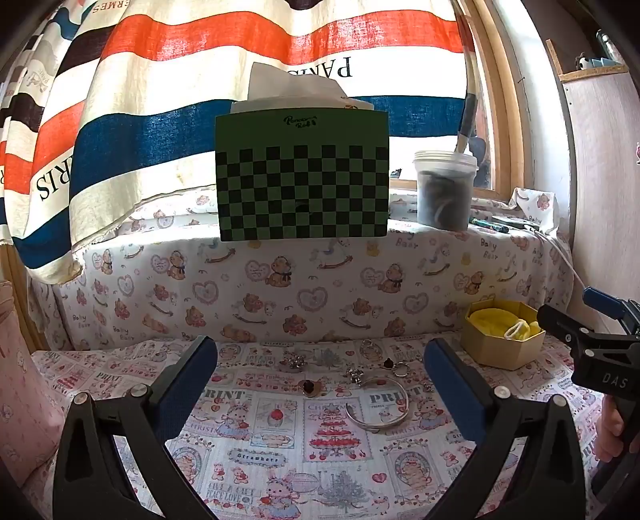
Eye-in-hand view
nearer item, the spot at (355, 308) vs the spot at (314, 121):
the spot at (314, 121)
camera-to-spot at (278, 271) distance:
278 millimetres
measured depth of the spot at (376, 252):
276 millimetres
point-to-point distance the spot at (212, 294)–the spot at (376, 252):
204 millimetres
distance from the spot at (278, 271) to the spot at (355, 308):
106 millimetres
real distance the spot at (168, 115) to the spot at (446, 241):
373 millimetres
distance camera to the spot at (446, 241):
277 millimetres
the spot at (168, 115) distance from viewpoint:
207 millimetres
